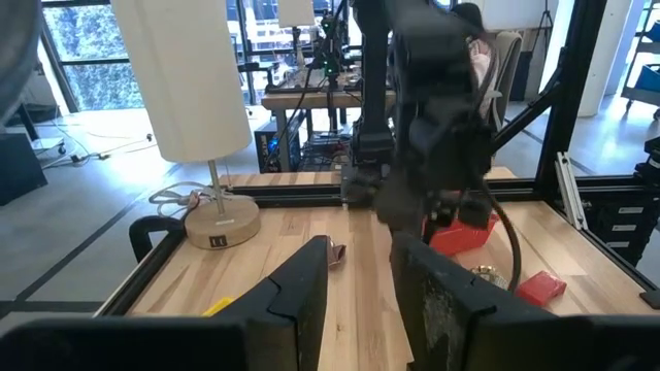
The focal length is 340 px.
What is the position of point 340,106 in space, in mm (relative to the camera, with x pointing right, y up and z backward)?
(49, 461, -1874)

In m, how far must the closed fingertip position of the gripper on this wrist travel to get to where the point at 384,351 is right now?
0.335

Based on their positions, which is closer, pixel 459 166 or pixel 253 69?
pixel 459 166

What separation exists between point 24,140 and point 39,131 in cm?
152.0

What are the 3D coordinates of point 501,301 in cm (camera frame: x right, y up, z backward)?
(3.2, -2.1, -6.3)

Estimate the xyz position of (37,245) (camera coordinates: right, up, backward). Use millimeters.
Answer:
(-1946, -377, -2183)

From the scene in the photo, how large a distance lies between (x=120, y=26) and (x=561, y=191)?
781mm

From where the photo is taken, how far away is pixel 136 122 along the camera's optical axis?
447.7 cm

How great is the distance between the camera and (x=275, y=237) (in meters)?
0.622

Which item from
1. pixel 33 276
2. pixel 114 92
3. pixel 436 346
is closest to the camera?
pixel 436 346

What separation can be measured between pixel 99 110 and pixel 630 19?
6548 millimetres

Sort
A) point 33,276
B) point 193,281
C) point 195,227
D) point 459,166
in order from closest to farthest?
point 459,166 → point 193,281 → point 195,227 → point 33,276

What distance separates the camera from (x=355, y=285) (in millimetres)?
494

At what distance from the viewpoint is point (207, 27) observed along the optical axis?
465mm

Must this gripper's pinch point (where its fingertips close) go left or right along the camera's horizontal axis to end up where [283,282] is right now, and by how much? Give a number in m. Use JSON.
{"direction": "left", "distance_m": 0.020}

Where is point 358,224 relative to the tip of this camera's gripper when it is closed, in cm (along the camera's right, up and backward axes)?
(4.1, -4.9, -54.0)

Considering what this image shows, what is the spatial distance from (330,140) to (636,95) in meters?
3.353

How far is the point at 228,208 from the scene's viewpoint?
0.660m

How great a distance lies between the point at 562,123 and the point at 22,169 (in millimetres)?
3880

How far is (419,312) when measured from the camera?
82 mm

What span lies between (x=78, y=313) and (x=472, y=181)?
199.4 cm

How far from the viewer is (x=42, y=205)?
271.6 centimetres

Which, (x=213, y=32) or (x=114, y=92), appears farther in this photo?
(x=114, y=92)

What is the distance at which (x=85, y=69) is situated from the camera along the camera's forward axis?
4359 mm

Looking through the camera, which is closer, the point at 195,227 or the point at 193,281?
the point at 193,281

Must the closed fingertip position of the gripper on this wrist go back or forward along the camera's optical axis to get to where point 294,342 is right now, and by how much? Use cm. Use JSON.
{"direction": "back", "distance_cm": 5.4}

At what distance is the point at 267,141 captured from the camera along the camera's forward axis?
8.505ft
